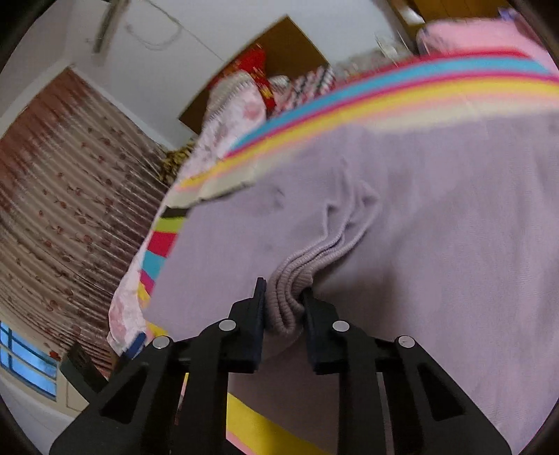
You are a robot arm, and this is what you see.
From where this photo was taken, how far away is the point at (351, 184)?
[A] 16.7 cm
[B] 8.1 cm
A
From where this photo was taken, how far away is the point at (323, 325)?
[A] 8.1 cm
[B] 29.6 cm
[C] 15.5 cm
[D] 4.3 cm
A
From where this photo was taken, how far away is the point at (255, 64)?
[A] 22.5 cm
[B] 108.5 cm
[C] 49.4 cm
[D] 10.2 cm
B
